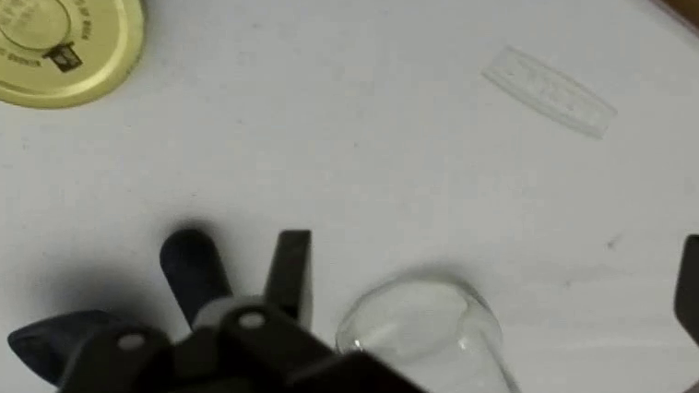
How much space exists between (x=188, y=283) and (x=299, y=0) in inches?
5.15

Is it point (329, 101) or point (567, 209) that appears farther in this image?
point (567, 209)

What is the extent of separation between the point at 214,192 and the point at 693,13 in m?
0.243

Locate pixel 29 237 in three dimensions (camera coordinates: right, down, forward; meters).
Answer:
(-0.132, 0.017, 0.284)

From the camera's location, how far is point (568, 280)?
15.26 inches

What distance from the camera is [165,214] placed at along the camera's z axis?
0.292m

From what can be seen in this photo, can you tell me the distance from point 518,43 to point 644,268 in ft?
0.629

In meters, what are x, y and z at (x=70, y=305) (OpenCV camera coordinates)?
(-0.126, 0.050, 0.314)

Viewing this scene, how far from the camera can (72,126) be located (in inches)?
10.09

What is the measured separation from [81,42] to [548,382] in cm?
36.6

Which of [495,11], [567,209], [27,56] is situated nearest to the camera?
[27,56]

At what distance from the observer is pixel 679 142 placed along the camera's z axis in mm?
334

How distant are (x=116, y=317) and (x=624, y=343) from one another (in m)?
0.319

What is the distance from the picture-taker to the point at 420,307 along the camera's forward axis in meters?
0.367

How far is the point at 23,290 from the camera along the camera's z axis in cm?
30.2

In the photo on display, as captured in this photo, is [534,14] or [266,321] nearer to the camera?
[266,321]

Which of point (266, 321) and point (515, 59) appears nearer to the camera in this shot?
point (266, 321)

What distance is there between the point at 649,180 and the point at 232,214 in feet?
0.700

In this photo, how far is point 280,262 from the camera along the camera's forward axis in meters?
0.140

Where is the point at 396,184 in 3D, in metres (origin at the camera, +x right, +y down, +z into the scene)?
(0.022, -0.005, 0.311)

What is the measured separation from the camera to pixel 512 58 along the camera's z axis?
27.9 cm

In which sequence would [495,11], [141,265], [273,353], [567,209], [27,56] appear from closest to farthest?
[273,353]
[27,56]
[495,11]
[141,265]
[567,209]

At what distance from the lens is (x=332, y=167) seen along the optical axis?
29.6 centimetres
